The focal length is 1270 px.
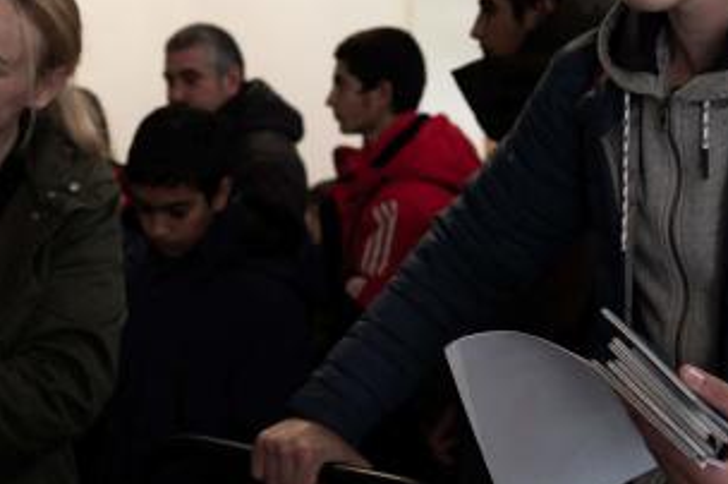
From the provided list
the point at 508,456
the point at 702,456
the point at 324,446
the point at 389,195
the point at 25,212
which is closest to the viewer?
the point at 702,456

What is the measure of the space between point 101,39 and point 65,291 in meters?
6.08

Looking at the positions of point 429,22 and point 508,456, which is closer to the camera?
point 508,456

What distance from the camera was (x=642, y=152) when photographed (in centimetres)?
136

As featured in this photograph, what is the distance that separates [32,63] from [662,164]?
0.96m

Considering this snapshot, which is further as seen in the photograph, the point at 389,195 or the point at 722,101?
the point at 389,195

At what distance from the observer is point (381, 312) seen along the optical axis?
1.56m

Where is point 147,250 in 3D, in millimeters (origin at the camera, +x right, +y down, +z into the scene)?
(-470, 18, 2739)

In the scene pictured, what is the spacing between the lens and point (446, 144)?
3.47m

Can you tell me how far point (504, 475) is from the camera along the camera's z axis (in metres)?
1.19

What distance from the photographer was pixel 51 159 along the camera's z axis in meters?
1.85

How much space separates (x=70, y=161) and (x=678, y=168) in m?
0.93

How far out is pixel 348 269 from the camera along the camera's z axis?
3.52 metres

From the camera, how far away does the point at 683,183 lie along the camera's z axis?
1.31 metres

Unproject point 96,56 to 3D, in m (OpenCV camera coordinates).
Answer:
(-1.62, -1.12, 7.62)

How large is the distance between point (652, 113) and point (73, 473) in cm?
105

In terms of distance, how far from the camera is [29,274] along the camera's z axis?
69.6 inches

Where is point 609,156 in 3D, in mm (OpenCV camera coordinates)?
(265, -92, 1377)

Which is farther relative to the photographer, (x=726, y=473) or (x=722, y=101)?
(x=722, y=101)

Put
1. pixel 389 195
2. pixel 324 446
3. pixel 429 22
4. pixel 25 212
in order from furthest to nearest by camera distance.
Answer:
pixel 429 22 > pixel 389 195 > pixel 25 212 > pixel 324 446

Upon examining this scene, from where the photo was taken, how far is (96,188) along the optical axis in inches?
72.4

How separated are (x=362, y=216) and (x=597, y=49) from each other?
202 centimetres

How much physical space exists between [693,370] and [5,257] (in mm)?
1077
